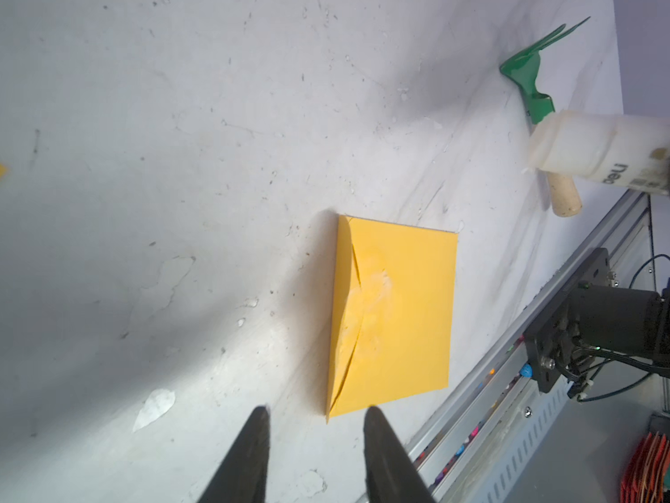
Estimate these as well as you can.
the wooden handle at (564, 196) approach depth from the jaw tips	8 inches
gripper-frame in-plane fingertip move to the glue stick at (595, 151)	Right 4 inches and up 3 inches
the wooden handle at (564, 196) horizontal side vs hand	Right
